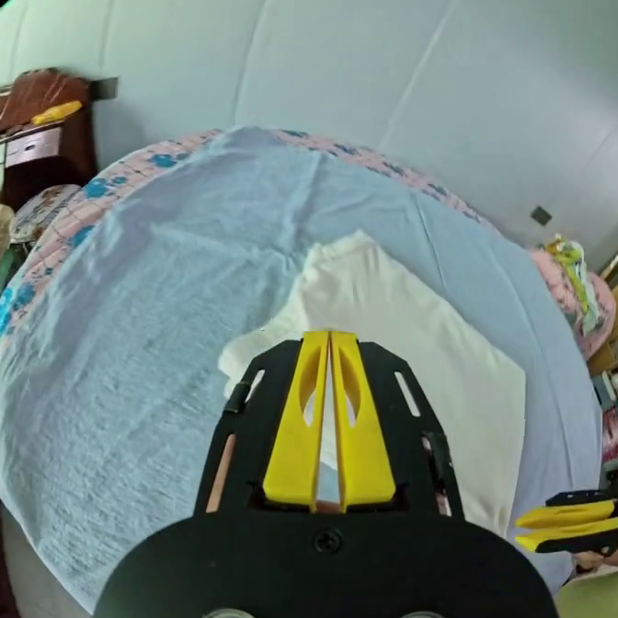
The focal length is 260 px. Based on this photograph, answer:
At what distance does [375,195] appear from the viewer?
28.68 inches

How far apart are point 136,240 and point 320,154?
685mm

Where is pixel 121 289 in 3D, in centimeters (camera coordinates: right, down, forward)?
(-26.5, -3.5, 31.6)

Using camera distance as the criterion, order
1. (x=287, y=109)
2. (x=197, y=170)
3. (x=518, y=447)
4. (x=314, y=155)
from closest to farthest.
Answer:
(x=518, y=447) < (x=197, y=170) < (x=314, y=155) < (x=287, y=109)

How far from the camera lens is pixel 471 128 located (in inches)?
38.75

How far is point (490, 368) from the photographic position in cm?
38.4

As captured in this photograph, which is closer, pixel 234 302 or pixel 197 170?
pixel 234 302

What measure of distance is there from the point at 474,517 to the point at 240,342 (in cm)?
35.2

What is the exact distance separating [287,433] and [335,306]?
11.49 inches

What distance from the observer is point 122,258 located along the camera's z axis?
13.39 inches

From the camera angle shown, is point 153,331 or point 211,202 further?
point 211,202

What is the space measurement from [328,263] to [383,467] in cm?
35.5

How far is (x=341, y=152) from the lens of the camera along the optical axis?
0.953 m

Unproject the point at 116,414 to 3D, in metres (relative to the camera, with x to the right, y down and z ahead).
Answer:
(-0.211, 0.106, 0.221)

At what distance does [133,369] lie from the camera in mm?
257

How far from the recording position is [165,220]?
41.6cm

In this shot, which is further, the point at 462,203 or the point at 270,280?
the point at 462,203

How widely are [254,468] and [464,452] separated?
330mm

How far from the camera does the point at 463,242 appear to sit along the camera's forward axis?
72.2cm

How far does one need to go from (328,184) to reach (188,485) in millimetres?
723

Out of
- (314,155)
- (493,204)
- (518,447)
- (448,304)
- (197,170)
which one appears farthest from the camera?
(493,204)

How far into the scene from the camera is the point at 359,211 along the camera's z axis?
24.61 inches

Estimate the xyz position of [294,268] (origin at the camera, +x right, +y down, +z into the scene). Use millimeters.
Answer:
(-23, -65, 421)
